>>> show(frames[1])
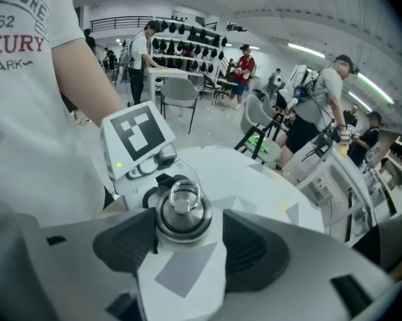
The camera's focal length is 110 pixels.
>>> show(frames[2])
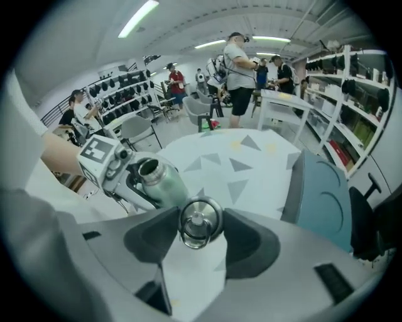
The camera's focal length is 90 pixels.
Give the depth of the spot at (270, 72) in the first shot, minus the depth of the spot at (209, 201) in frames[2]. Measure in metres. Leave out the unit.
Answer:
3.237
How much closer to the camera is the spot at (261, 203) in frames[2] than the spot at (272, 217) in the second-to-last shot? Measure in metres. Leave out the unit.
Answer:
0.065
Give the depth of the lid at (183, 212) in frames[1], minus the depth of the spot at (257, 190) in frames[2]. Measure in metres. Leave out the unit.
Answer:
-0.120
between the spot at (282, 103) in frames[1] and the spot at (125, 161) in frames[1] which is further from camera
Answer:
spot at (282, 103) in frames[1]
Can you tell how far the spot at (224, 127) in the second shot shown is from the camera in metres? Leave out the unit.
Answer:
1.008
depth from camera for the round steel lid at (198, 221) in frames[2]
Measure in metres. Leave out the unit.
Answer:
0.085
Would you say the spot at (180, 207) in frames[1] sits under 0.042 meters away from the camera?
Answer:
No
